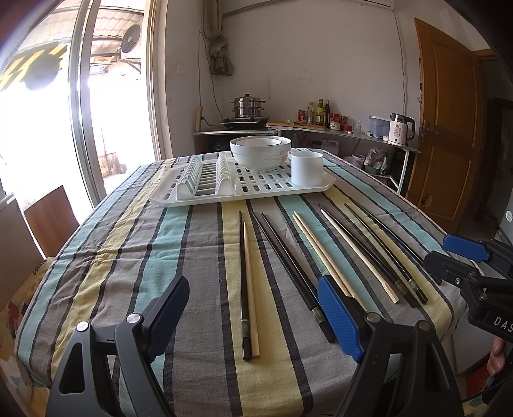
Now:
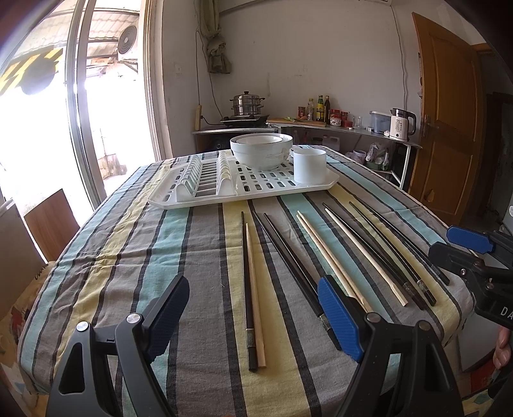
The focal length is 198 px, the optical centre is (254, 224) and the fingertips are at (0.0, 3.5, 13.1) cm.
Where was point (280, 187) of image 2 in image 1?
[277, 188]
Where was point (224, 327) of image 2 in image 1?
[220, 318]
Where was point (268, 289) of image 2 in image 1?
[264, 284]
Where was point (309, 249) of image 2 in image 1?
[303, 247]
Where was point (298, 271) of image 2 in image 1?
[292, 268]
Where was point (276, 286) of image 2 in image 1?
[271, 281]
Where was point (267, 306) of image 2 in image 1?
[262, 300]
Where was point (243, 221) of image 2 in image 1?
[241, 220]
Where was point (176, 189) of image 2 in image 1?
[176, 188]
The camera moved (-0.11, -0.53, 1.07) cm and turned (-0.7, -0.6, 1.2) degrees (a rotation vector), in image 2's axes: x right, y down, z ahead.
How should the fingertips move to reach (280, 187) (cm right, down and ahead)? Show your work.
In image 1: (277, 188)
Lens distortion: small
With the camera's turn undone = (277, 188) rotated by (0.7, 0.6, -1.2) degrees = (278, 185)
Parallax in x = 278 - 280 = -2 px, too small to triangulate
Estimated depth ≈ 37.0 cm
Right of the camera ≈ 4.9 cm
Down from the camera ≈ -7.1 cm
From the fingertips = (right, down, depth) - fingertips = (4.9, -7.1, 37.0) - (0.0, 3.5, 13.1) = (4.9, -10.6, 23.9) cm
Would the fingertips close on that exact spot? no
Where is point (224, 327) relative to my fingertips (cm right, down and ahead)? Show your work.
In image 1: (220, 318)
Lens distortion: too large to triangulate
Estimated depth ≈ 15.6 cm
Right of the camera ≈ -2.6 cm
Down from the camera ≈ 9.1 cm
From the fingertips = (right, down, depth) - fingertips = (-2.6, 9.1, 15.6) - (0.0, 3.5, 13.1) = (-2.6, 5.6, 2.5) cm
Would the fingertips close on that exact spot? no
